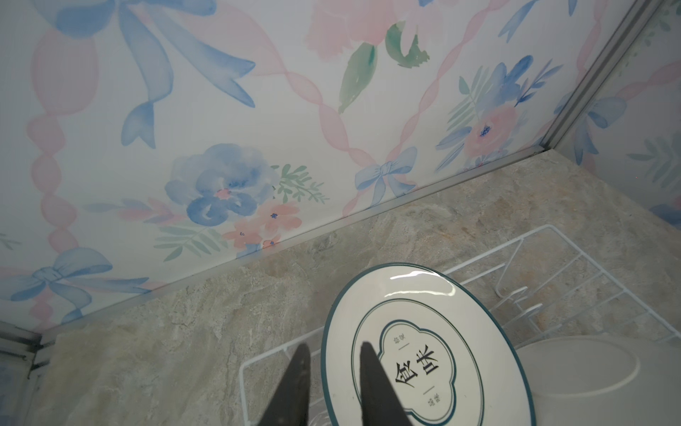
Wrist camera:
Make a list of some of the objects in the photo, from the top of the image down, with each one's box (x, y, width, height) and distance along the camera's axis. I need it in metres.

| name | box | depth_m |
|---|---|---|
| white wire dish rack | [239, 225, 442, 201] | 0.405 |
| white plate | [321, 263, 214, 163] | 0.247 |

